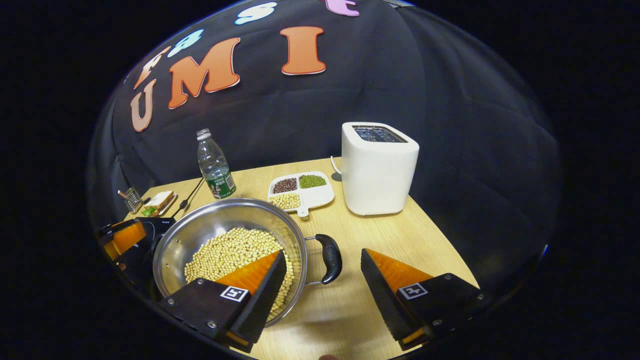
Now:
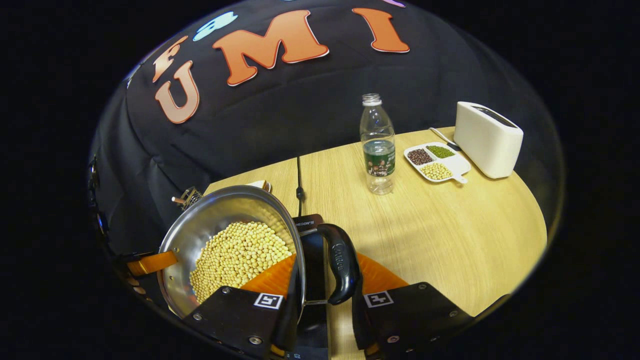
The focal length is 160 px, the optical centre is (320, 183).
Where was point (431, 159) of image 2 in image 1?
[294, 188]
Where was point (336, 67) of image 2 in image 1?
[244, 95]
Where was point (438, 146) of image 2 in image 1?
[316, 175]
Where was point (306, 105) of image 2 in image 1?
[217, 130]
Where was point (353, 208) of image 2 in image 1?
hidden
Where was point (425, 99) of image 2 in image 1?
[336, 124]
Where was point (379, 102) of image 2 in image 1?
[206, 135]
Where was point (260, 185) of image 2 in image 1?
[166, 195]
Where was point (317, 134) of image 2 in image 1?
hidden
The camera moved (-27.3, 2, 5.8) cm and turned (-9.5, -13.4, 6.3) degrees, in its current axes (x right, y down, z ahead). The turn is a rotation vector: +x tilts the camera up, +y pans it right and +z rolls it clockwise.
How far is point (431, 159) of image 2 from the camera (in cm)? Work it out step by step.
In image 1: (294, 188)
Lens distortion: too large to triangulate
Depth ≈ 35.2 cm
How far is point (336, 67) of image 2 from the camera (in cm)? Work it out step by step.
In image 1: (244, 95)
Lens distortion: too large to triangulate
Depth ≈ 40.3 cm
